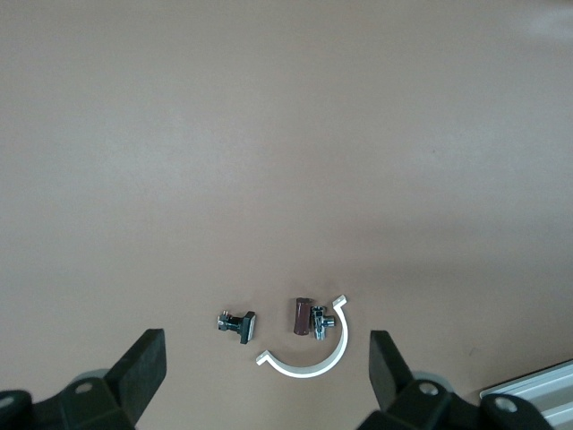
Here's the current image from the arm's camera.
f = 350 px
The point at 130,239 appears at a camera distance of 62.3 cm.
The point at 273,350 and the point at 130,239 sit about 33.2 cm from each other.
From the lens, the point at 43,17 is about 58.4 cm away.
